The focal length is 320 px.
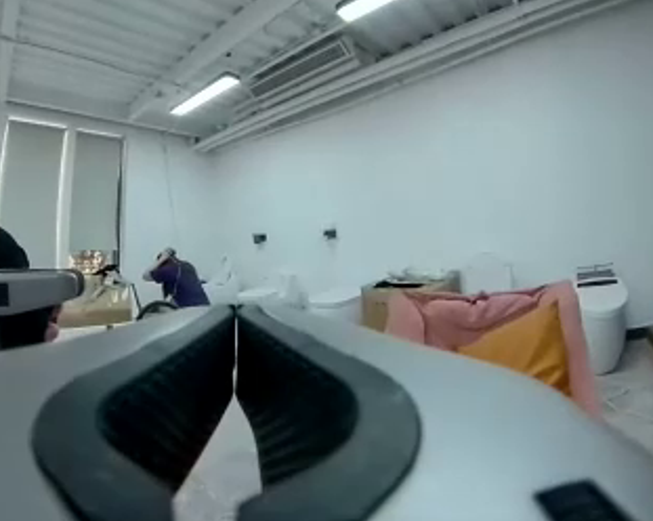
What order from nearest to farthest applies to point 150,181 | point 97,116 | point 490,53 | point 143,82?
point 490,53 < point 143,82 < point 97,116 < point 150,181

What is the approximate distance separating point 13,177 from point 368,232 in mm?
4198

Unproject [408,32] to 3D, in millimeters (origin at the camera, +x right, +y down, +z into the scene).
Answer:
(895, -2047, 2525)

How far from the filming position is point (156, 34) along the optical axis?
6.481 feet

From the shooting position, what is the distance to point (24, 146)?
2567mm

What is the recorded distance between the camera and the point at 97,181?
3.39 meters

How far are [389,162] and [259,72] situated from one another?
1.58 metres

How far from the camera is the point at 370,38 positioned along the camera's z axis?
8.429ft

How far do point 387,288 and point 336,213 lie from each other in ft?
4.45

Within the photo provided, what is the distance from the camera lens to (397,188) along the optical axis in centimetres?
313.5

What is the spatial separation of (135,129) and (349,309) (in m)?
3.72

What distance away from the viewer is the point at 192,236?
14.828 ft

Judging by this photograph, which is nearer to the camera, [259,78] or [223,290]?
[259,78]

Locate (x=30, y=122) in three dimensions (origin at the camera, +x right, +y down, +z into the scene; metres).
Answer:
(-3.629, -1.467, 2.567)

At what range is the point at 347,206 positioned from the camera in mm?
3478

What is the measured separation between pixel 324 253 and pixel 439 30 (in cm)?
261.6

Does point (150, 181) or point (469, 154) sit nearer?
point (469, 154)

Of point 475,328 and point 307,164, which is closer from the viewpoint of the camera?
point 475,328

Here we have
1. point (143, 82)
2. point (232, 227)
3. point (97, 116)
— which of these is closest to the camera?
point (143, 82)

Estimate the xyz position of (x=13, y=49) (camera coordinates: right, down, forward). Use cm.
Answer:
(-287.1, -177.3, 155.7)

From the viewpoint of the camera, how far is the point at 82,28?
5.327ft

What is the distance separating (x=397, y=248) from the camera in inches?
126.71

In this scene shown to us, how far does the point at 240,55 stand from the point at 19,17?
2.09 metres
